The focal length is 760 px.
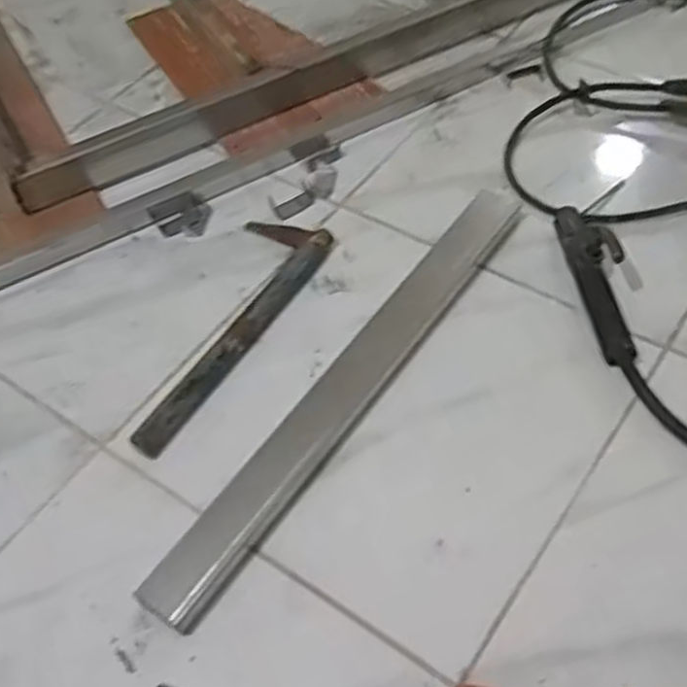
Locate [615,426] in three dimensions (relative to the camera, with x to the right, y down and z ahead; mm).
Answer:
(252, 77, 707)

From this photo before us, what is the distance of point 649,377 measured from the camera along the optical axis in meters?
0.752

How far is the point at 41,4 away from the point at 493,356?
103.6 centimetres

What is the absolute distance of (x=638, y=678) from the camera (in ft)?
1.915

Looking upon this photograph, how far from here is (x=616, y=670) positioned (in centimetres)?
58.6

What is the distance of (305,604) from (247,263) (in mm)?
416

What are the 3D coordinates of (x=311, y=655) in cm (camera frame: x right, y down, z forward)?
(-2.6, 25.3, 60.0)

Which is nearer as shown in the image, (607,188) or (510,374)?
(510,374)

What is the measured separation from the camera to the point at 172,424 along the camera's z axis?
29.18 inches

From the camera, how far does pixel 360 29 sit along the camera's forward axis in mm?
1193

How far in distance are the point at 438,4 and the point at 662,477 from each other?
791mm

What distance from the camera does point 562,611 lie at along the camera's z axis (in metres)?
0.616

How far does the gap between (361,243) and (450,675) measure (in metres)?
0.492

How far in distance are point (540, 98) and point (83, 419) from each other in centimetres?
70.3

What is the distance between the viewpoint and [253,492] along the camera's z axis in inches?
27.29

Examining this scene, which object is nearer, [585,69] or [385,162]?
[385,162]

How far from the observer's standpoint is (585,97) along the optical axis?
102.4 cm

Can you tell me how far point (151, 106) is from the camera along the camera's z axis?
1117 mm

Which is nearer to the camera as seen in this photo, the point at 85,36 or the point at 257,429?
the point at 257,429

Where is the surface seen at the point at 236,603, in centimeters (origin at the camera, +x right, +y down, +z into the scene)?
(-9.2, 22.3, 63.5)

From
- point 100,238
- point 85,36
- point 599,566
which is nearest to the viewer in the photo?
point 599,566

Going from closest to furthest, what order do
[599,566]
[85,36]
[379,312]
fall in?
[599,566] → [379,312] → [85,36]

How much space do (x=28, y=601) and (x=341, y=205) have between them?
0.566 meters
